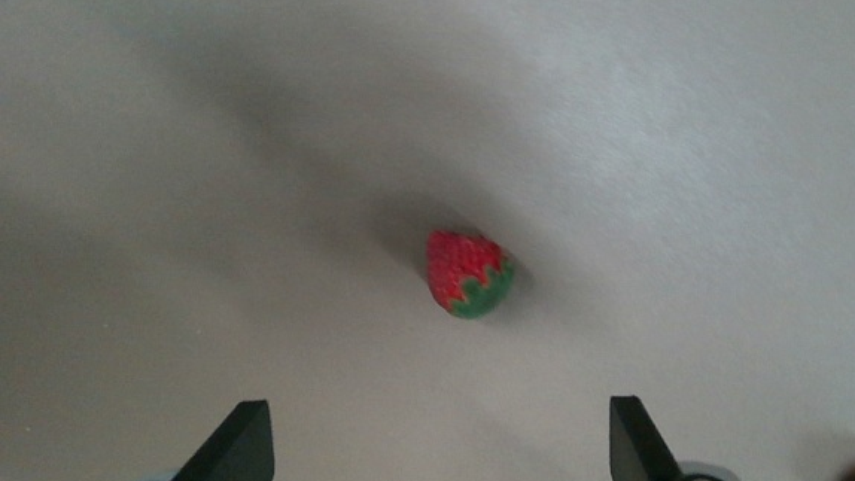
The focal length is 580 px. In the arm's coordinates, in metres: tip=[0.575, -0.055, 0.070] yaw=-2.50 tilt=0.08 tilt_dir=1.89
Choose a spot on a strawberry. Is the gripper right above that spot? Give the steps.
Strawberry: pixel (468, 276)
Where the gripper would land: (456, 320)
Error right in the image ≈ 0.006 m
Error up in the image ≈ 0.024 m
Image right, in the arm's axes = (cos(yaw), sin(yaw)) = (cos(-2.50), sin(-2.50)) = (-0.801, -0.598)
Image up, in the arm's axes = (-sin(yaw), cos(yaw)) = (0.598, -0.801)
Move = error right * image right + error up * image up = 0.006 * (-0.801, -0.598) + 0.024 * (0.598, -0.801) = (0.010, -0.023) m
Target = tip + move = (0.575, -0.055) + (0.010, -0.023) = (0.585, -0.078) m
Length of the move = sqrt(0.010^2 + (-0.023)^2) = 0.025 m
Lined up (within 0.02 m)? 0.025 >= 0.02, so no
